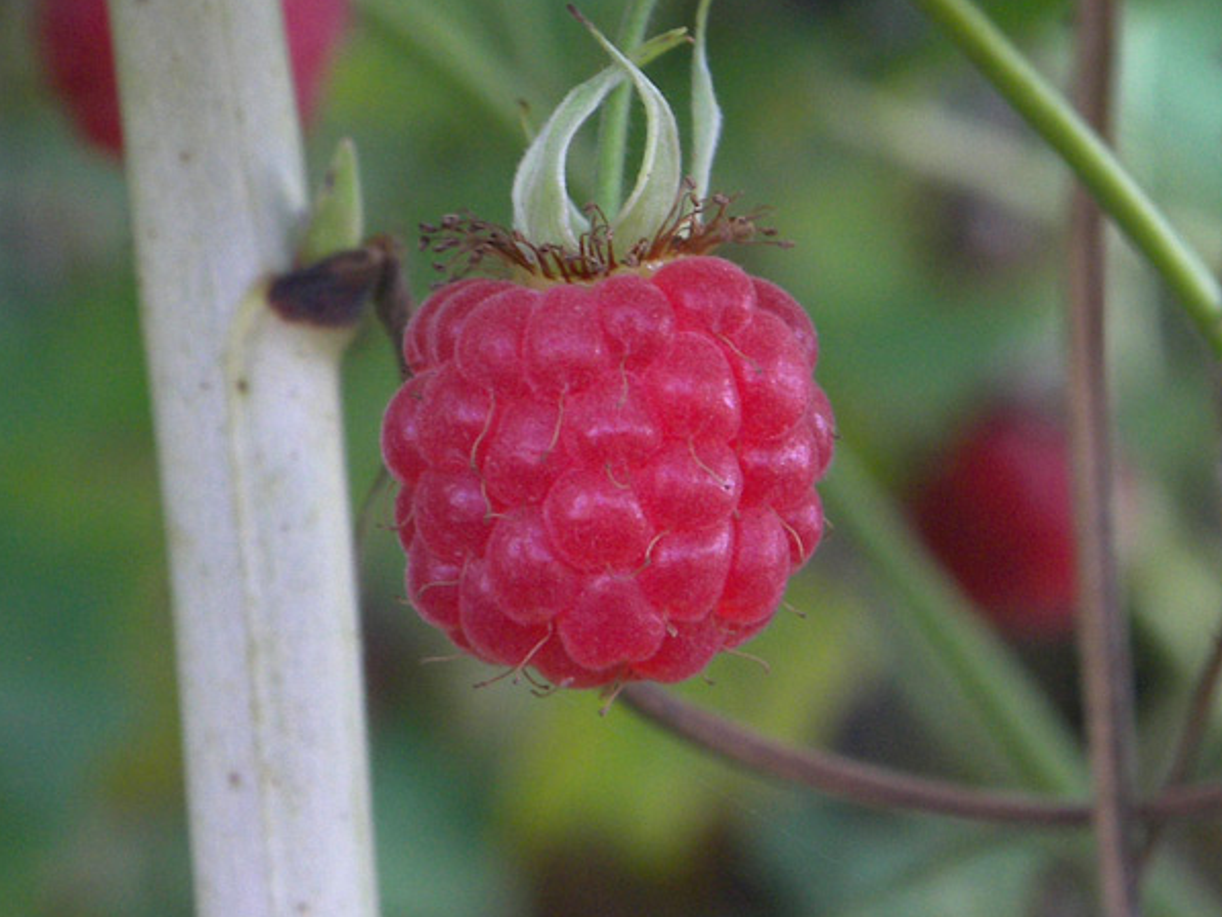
From the camera's point of view, is the thin branching stem located at column 1092, row 338 or the ripe red raspberry located at column 606, row 465 farther away? the thin branching stem
For this image, determine the depth of the surface at column 246, row 447. (in millimetres) A rough figure will do. approx. 148 millimetres
Estimate the real-world distance between the thin branching stem located at column 1092, row 338 and the ripe red raspberry located at column 606, row 465. (in millimetres) A rough figure will do. approx. 54 millimetres
Estimate the distance from the camera to the surface at column 613, row 492. (in millimetres) A rough figure will do. approx. 133 millimetres
Let me know whether the surface at column 197, row 238 is farther from the camera than 90 millimetres. Reply YES or NO. YES
Depth of the surface at column 611, row 244 from the viewer in millimetres? A rough figure will do. approx. 137 millimetres
